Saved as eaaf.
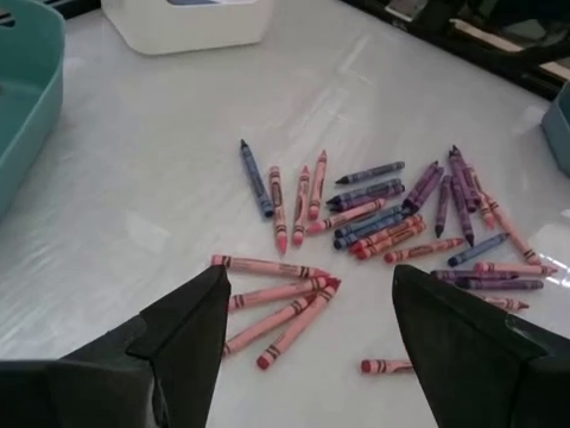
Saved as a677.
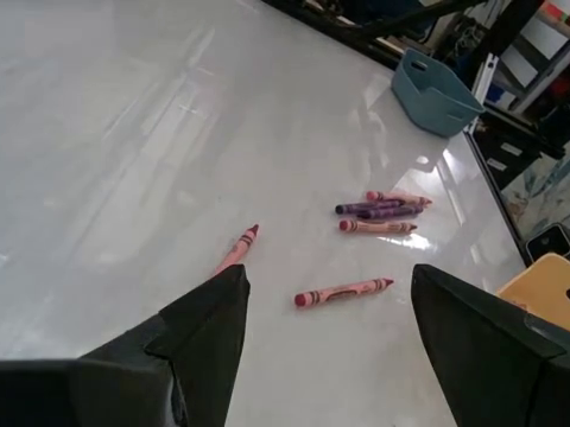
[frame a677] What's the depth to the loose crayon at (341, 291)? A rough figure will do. 279 mm
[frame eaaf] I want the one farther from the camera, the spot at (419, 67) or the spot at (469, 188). The spot at (419, 67)
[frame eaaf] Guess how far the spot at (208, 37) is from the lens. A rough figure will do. 478 mm
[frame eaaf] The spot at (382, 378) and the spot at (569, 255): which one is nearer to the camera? The spot at (382, 378)
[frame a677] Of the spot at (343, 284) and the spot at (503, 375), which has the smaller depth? The spot at (503, 375)
